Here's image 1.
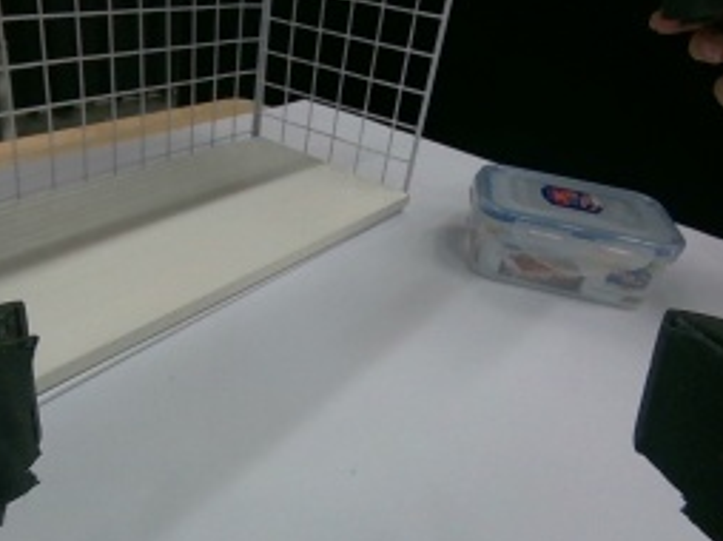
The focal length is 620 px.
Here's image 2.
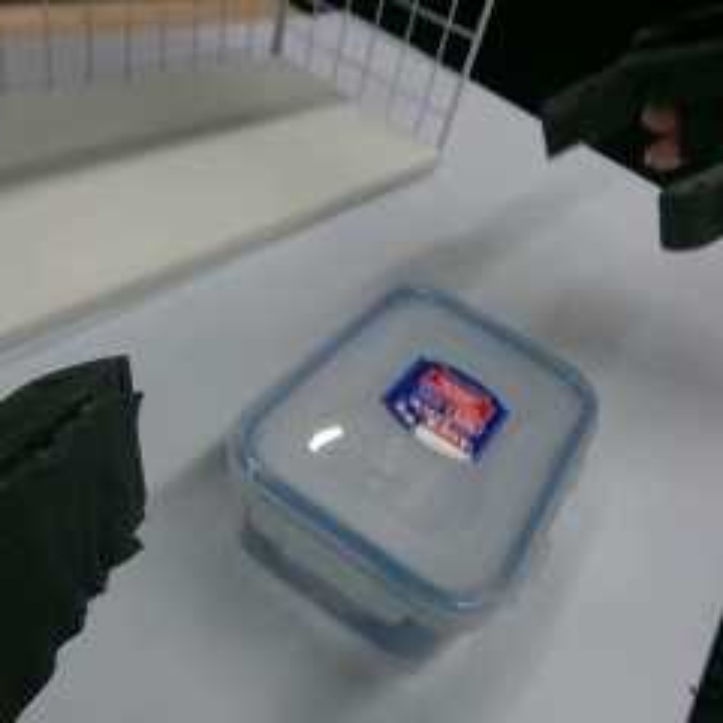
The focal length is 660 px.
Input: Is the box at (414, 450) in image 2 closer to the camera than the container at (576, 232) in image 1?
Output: yep
